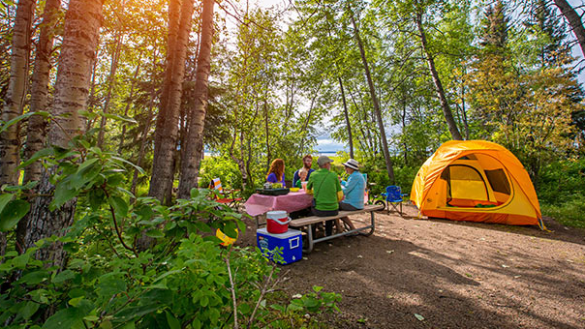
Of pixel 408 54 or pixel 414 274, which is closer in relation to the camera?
pixel 414 274

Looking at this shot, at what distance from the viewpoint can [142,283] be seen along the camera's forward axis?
3.31 feet

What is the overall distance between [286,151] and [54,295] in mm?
12080

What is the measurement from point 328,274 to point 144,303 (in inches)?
131

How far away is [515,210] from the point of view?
6199 mm

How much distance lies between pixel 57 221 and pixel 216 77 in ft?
38.8

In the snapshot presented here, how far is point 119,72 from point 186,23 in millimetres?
8988

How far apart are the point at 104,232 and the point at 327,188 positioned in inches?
150

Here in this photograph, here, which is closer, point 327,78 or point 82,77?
point 82,77

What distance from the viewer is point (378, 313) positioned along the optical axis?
276 cm

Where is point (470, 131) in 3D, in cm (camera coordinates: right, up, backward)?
(1587, 300, -2213)

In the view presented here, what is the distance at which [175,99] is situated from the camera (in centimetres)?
389

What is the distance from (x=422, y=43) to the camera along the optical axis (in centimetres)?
1093

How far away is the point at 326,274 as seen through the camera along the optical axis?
145 inches

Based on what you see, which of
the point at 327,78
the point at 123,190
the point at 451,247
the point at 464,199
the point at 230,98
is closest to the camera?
the point at 123,190

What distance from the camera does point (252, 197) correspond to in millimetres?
4939

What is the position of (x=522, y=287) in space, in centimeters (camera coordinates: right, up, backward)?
(307, -165, -334)

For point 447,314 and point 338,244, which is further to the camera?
point 338,244

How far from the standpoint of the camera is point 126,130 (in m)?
12.7

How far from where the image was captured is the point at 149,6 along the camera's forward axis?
5.98 meters

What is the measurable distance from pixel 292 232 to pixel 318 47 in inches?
527

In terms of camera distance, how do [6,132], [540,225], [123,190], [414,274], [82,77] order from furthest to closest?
[540,225], [414,274], [6,132], [82,77], [123,190]

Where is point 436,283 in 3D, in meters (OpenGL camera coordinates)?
(2.00, -1.65, -3.45)
